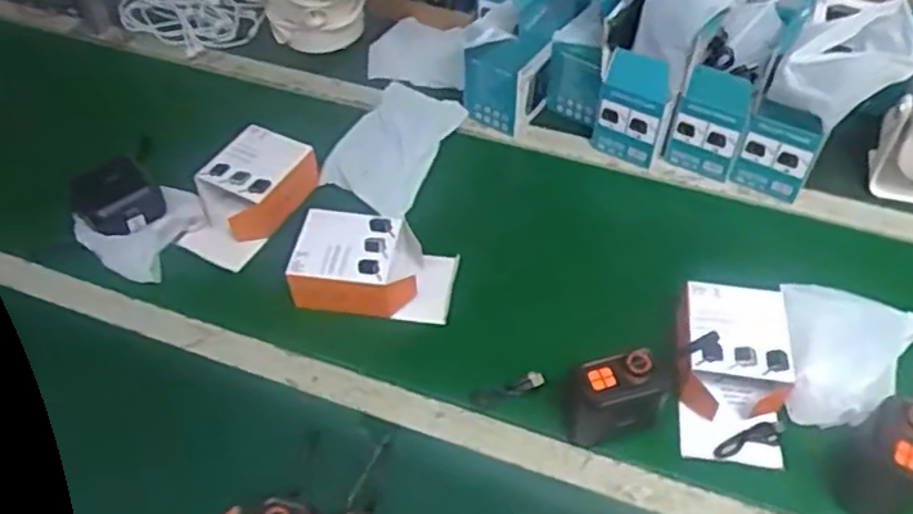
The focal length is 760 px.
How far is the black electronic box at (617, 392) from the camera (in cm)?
71.8
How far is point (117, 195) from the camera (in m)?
0.928
